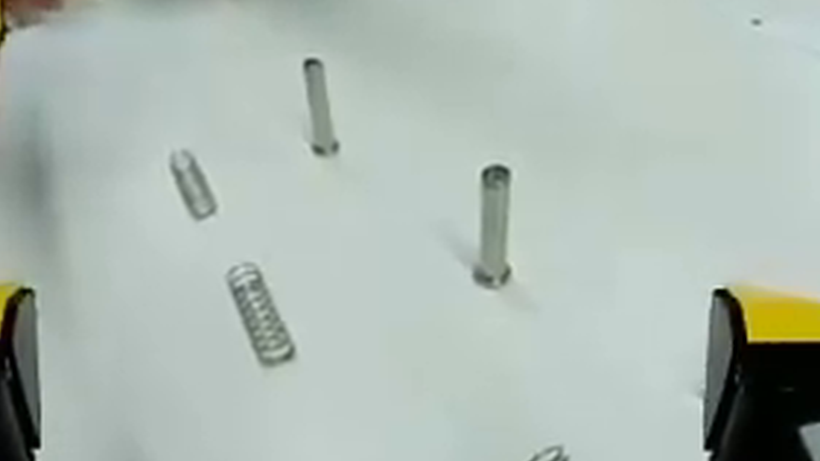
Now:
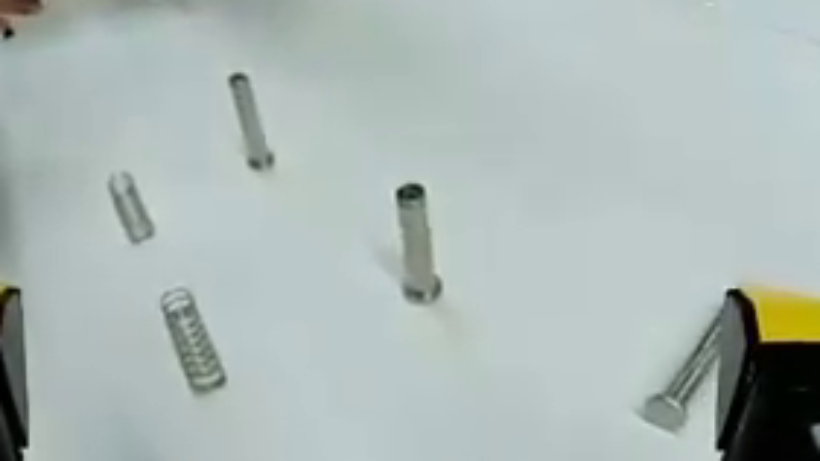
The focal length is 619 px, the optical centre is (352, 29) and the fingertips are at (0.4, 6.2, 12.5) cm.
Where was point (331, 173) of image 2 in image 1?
[398, 162]
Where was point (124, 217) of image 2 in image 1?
[185, 193]
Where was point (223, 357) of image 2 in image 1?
[291, 331]
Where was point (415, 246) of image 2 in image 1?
[493, 229]
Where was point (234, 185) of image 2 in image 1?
[298, 169]
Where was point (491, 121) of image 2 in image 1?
[554, 121]
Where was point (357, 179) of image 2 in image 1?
[426, 168]
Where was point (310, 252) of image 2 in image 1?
[379, 235]
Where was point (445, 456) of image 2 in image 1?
[516, 433]
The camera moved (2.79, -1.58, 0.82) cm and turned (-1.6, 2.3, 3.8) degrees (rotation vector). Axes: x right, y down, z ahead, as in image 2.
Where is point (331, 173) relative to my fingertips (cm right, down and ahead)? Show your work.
Match in image 1: (398, 162)
Lens distortion: small
With the camera's turn undone = (398, 162) rotated by (1.6, -2.3, -3.8) degrees = (381, 141)
Shift in x = 381 - 331 = 50 px
Pixels from centre = 381 - 352 = 29 px
Depth = (focal length · move right - pixels from centre · move ahead) / shift = (619 · 2.79 - 29 · 0.82) / 50 = (1727.01 - 23.78) / 50 = 1703.23 / 50 = 34.1 cm
Right of the camera = (x - centre x) · depth / focal length = (331 - 352) · 34.1 / 619 = -1.2 cm
Down from the camera = (y - centre y) · depth / focal length = (173 - 29) · 34.1 / 619 = 7.9 cm
Offset = (right, down, depth) - fingertips = (-1.2, 7.9, 34.1) - (0.4, 6.2, 12.5) = (-1.6, 1.7, 21.6) cm
Would the fingertips close on that exact spot? no
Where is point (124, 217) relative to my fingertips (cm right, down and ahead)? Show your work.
Match in image 1: (185, 193)
Lens distortion: too large to triangulate
Depth ≈ 32.3 cm
Right of the camera ≈ -12.9 cm
Down from the camera ≈ 10.7 cm
Offset = (right, down, depth) - fingertips = (-12.9, 10.7, 32.3) - (0.4, 6.2, 12.5) = (-13.3, 4.5, 19.8) cm
Would the fingertips close on that exact spot? no
